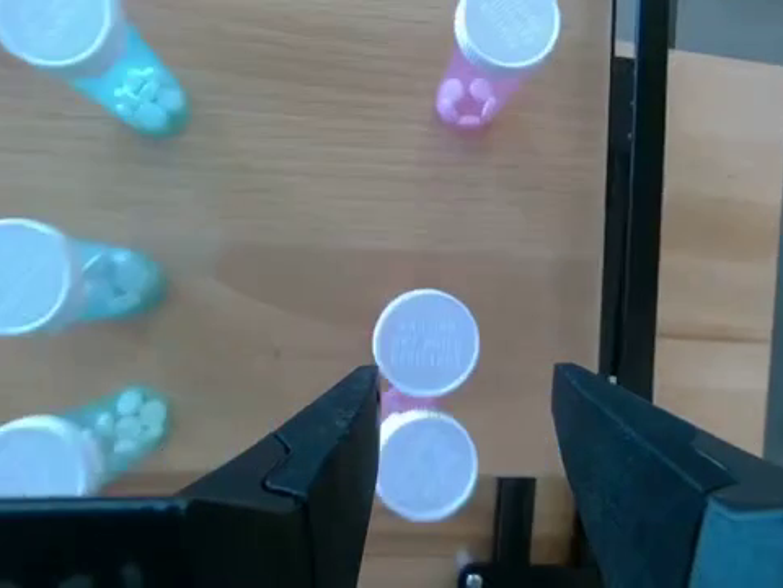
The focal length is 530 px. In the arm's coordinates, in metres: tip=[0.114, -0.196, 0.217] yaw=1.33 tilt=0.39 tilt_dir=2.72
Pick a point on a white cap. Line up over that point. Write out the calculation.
White cap: pixel (426, 332)
Where the gripper would land: (460, 371)
Gap right in the image ≈ -0.008 m
Gap up in the image ≈ 0.009 m
Image right, in the arm's axes = (cos(yaw), sin(yaw)) = (cos(1.33), sin(1.33)) = (0.238, 0.971)
Image up, in the arm's axes = (-sin(yaw), cos(yaw)) = (-0.971, 0.238)
Move = gap right × image right + gap up × image up = -0.008 × (0.238, 0.971) + 0.009 × (-0.971, 0.238) = (-0.011, -0.006) m
Goal = tip + move = (0.114, -0.196) + (-0.011, -0.006) = (0.103, -0.202) m
Distance to move = √((-0.011)² + (-0.006)²) = 0.013 m
Lined up to begin with (within 0.02 m)? 0.013 < 0.02, so yes
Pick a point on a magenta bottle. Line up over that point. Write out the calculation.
Magenta bottle: pixel (506, 30)
Where the gripper would land: (460, 371)
Gap right in the image ≈ 0.012 m
Gap up in the image ≈ 0.086 m
Image right, in the arm's axes = (cos(yaw), sin(yaw)) = (cos(1.33), sin(1.33)) = (0.238, 0.971)
Image up, in the arm's axes = (-sin(yaw), cos(yaw)) = (-0.971, 0.238)
Move = gap right × image right + gap up × image up = 0.012 × (0.238, 0.971) + 0.086 × (-0.971, 0.238) = (-0.081, 0.032) m
Goal = tip + move = (0.114, -0.196) + (-0.081, 0.032) = (0.033, -0.164) m
Distance to move = √((-0.081)² + 0.032²) = 0.087 m
Lined up to begin with (within 0.02 m)? 0.087 ≥ 0.02, so no
